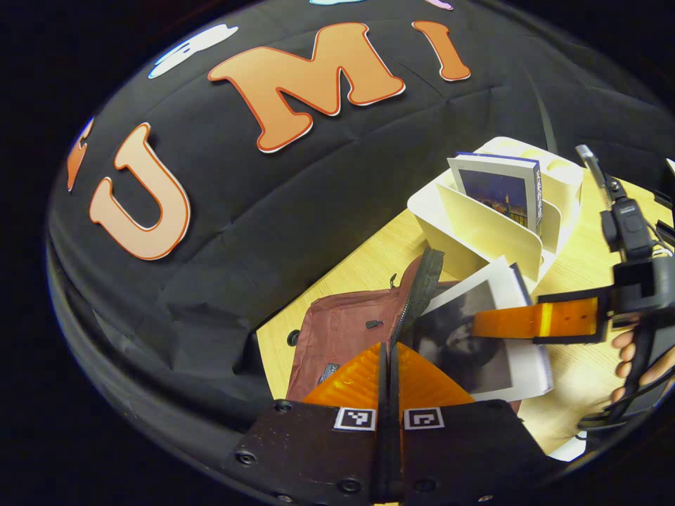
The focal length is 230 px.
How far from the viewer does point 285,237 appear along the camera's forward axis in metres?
0.543

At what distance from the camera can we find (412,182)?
0.586 meters

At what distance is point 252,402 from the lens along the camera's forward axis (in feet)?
1.735

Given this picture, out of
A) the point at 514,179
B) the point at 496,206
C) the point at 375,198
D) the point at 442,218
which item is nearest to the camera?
the point at 514,179

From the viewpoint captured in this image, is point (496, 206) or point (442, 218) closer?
point (496, 206)

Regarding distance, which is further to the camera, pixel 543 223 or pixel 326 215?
pixel 326 215

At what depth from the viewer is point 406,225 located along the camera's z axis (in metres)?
0.626

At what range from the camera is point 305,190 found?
19.32 inches

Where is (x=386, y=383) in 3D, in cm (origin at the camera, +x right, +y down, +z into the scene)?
(2.0, 7.1, 9.0)

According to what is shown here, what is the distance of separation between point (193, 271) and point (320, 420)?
1.822ft

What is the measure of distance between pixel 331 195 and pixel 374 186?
4.62 inches

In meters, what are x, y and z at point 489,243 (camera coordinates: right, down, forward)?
(0.292, -0.023, 0.364)

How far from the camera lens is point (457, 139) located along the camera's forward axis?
54.0 centimetres

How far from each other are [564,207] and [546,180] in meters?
0.088

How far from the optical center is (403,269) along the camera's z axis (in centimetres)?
52.8

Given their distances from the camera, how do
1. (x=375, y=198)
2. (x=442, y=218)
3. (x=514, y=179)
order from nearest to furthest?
(x=514, y=179)
(x=442, y=218)
(x=375, y=198)

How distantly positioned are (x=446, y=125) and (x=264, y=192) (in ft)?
1.737

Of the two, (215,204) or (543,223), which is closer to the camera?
(543,223)

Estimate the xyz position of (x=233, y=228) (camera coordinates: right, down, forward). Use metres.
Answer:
(-0.240, -0.064, 0.472)

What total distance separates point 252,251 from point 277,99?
392 mm

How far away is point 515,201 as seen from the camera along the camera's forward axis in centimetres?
27.7

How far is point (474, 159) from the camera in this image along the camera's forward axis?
0.979ft

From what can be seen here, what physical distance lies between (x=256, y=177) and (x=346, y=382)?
1.482 ft
